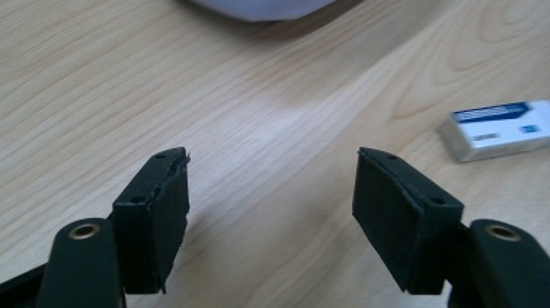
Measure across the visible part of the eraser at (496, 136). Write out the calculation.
Actual size ≈ 1.9 cm
Edge pixels: (492, 107), (499, 156)
Apparent size = √((499 − 492)² + (156 − 107)²) = 49 px
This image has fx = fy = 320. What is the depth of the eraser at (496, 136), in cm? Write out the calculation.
Distance = focal length × actual size ÷ apparent size = 320 × 1.9 ÷ 49 = 12.4 cm
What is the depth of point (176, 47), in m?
0.159
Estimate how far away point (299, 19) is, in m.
0.170
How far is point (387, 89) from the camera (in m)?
0.145
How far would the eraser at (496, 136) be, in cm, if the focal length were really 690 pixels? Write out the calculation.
Distance = focal length × actual size ÷ apparent size = 690 × 1.9 ÷ 49 = 26.8 cm
